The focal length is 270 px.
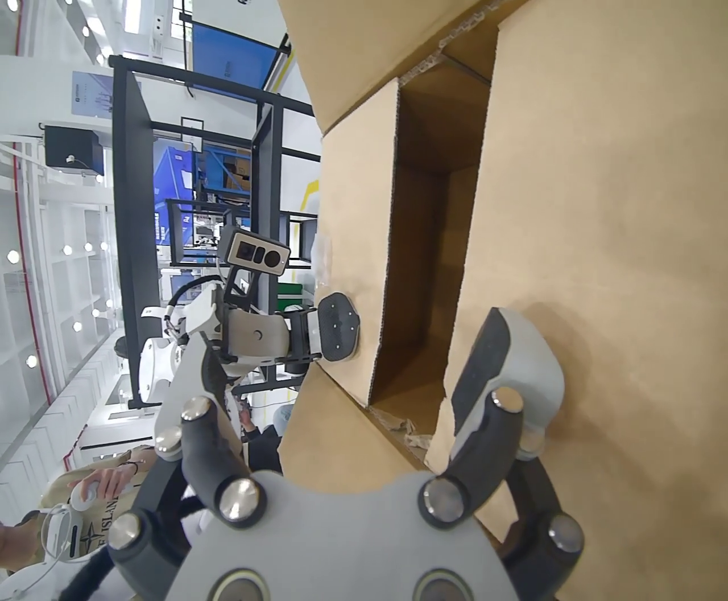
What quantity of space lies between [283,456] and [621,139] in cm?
34.8

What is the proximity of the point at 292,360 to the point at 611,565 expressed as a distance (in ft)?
0.754

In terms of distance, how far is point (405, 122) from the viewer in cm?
20.6

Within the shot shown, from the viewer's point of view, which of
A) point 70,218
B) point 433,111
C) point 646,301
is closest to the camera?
point 646,301

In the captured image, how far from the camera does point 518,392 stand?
74 millimetres

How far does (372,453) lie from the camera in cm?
19.4

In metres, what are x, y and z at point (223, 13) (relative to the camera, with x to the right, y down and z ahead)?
(-1.230, -2.721, 2.292)

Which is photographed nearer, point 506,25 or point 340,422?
point 506,25

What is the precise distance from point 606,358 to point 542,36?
11.9cm

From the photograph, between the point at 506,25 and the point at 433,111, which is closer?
the point at 506,25

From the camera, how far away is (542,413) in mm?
75

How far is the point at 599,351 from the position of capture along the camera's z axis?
87 millimetres

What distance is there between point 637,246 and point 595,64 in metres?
0.062

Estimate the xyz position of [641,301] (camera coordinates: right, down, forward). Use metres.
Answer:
(0.085, -0.001, 0.076)

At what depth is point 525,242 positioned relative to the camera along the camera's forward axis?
10.7cm

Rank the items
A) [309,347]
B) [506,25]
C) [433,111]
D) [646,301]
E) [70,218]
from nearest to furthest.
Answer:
1. [646,301]
2. [506,25]
3. [433,111]
4. [309,347]
5. [70,218]

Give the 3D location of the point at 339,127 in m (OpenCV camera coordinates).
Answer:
(-0.015, -0.154, 0.232)

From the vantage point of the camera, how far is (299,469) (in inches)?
10.41

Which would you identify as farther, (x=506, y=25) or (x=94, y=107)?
(x=94, y=107)

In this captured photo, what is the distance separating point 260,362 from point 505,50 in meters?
0.258

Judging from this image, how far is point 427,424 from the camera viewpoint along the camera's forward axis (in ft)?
0.657

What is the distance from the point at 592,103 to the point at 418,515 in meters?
0.130

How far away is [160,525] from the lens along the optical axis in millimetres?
63
